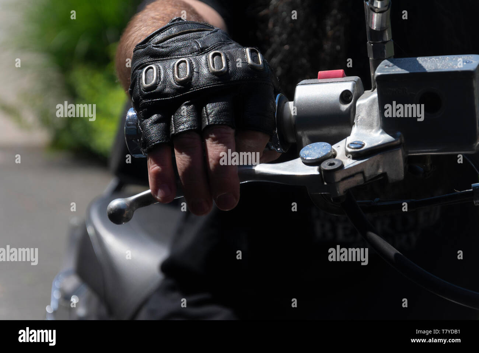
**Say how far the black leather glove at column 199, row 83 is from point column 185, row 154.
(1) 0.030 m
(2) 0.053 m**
2

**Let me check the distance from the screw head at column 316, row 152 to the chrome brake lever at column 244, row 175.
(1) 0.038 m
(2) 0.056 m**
2

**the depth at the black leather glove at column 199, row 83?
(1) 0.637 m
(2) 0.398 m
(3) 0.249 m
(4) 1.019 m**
1

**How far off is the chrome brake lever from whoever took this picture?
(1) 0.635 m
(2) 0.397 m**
1

